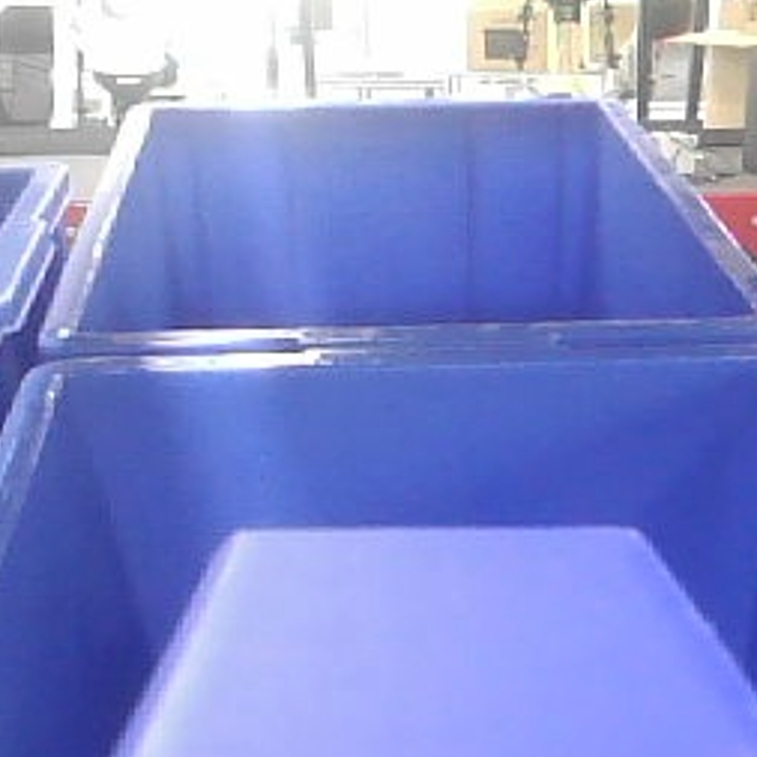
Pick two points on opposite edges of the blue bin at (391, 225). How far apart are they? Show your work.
Physical size ≈ 34.7 cm
Edges: (82, 233), (713, 218)
Size in pixels = √((713 - 82)² + (233 - 218)²) = 631 px
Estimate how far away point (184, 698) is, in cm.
9.2
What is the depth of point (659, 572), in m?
0.116
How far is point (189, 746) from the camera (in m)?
0.086
